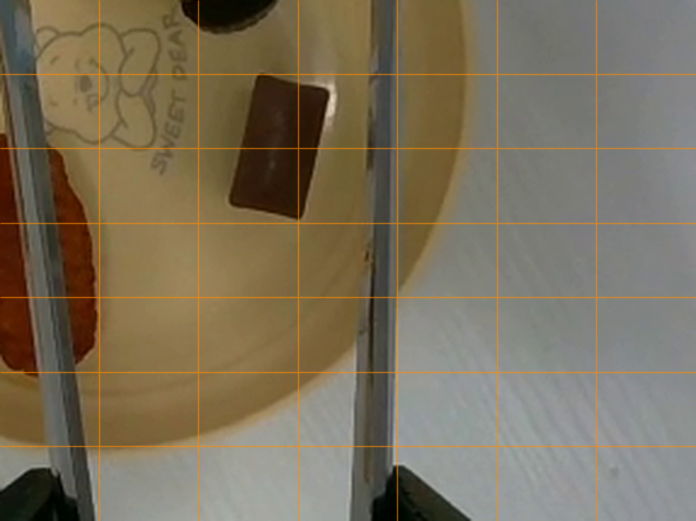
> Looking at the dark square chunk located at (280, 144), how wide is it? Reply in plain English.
From the image, the width of the dark square chunk located at (280, 144) is estimated at 2.0 cm.
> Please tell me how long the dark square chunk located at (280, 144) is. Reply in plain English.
Measured along its longest side, the dark square chunk located at (280, 144) is about 3.5 cm.
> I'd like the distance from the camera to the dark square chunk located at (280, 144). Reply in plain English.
The dark square chunk located at (280, 144) has a depth from the camera of 25.5 cm.
